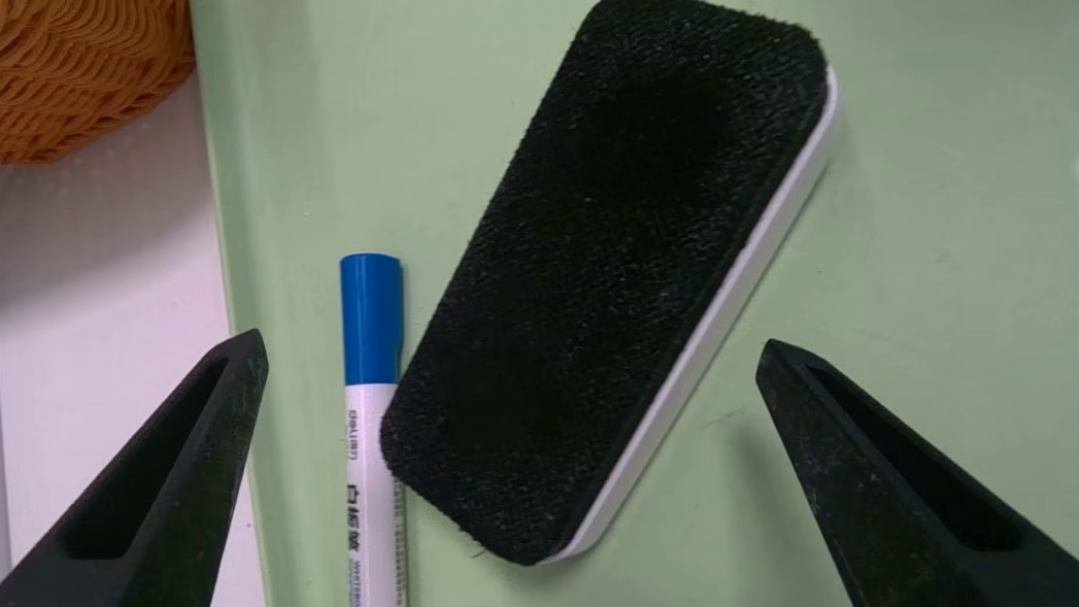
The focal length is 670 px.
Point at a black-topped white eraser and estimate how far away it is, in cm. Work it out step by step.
Location: (602, 267)
Edge pixels: (487, 209), (729, 332)
Size in the image = sqrt((729 - 487)^2 + (332 - 209)^2) = 271 px
True size: about 6.1 cm
Depth = focal length * true size / size in the image = 670 * 6.1 / 271 = 15.1 cm
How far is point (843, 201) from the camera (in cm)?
14.7
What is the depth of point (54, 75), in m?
0.21
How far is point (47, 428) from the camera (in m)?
0.29
